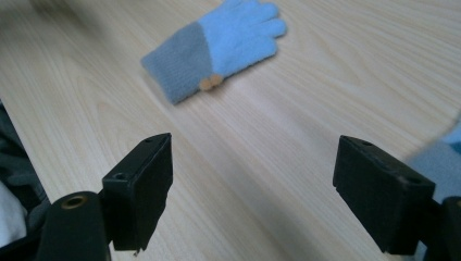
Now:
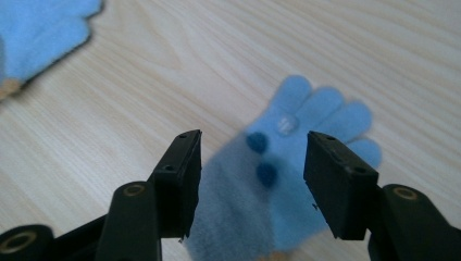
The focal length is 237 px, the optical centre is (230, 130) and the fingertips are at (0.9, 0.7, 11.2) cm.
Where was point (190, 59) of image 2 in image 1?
[368, 78]
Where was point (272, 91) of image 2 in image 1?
[455, 111]
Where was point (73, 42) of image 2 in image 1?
[265, 54]
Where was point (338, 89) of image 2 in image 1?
out of view
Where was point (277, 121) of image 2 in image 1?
out of view
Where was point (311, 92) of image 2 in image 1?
out of view
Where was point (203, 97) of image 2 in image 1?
[385, 109]
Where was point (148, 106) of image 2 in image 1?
[332, 111]
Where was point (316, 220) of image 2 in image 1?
out of view
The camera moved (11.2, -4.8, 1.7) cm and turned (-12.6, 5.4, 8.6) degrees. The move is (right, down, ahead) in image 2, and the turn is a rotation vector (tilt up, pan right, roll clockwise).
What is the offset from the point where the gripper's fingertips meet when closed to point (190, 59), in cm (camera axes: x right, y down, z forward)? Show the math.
Match in image 1: (368, 78)
Lens distortion: small
Corrected for the turn = (368, 78) rotated by (12.6, -5.4, -8.6) degrees = (336, 4)
Parallax in x = 336 − 190 = 146 px
Pixels from centre = 336 − 230 = 106 px
Depth = (focal length × move right − pixels from centre × move ahead) ÷ parallax = (237 × 11.2 − 106 × 1.7) ÷ 146 = (2654.4 − 180.2) ÷ 146 = 2474.2 ÷ 146 = 16.9 cm
Right of the camera = (x − centre x) × depth ÷ focal length = (190 − 230) × 16.9 ÷ 237 = -2.9 cm
Down from the camera = (y − centre y) × depth ÷ focal length = (59 − 130) × 16.9 ÷ 237 = -5.1 cm
Offset = (right, down, depth) − fingertips = (-2.9, -5.1, 16.9) − (0.9, 0.7, 11.2) = (-3.8, -5.8, 5.7) cm
Between the fingers? no
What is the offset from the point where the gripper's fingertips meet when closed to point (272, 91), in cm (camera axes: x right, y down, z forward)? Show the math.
Match in image 1: (455, 111)
Lens distortion: small
Corrected for the turn = (455, 111) rotated by (12.6, -5.4, -8.6) degrees = (418, 29)
Parallax in x = 418 − 272 = 146 px
Pixels from centre = 418 − 230 = 188 px
Depth = (focal length × move right − pixels from centre × move ahead) ÷ parallax = (237 × 11.2 − 188 × 1.7) ÷ 146 = (2654.4 − 319.6) ÷ 146 = 2334.8 ÷ 146 = 16.0 cm
Right of the camera = (x − centre x) × depth ÷ focal length = (272 − 230) × 16.0 ÷ 237 = 2.8 cm
Down from the camera = (y − centre y) × depth ÷ focal length = (91 − 130) × 16.0 ÷ 237 = -2.6 cm
Offset = (right, down, depth) − fingertips = (2.8, -2.6, 16.0) − (0.9, 0.7, 11.2) = (1.9, -3.3, 4.8) cm
Between the fingers? no
